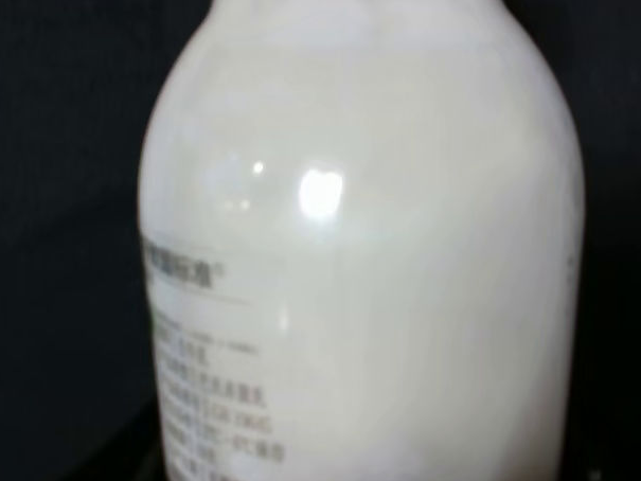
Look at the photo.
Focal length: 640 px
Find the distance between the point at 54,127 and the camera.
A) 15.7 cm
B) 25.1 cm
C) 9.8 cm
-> A)
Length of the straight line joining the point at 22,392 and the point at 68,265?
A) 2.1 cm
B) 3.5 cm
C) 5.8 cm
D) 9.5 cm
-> B)
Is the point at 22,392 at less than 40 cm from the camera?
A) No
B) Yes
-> B)
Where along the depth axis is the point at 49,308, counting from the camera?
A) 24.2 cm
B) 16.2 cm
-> B)
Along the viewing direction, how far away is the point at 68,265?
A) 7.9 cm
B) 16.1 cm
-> B)
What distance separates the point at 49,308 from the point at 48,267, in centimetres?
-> 1.0 cm
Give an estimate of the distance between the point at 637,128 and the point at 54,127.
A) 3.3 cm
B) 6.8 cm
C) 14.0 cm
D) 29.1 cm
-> C)
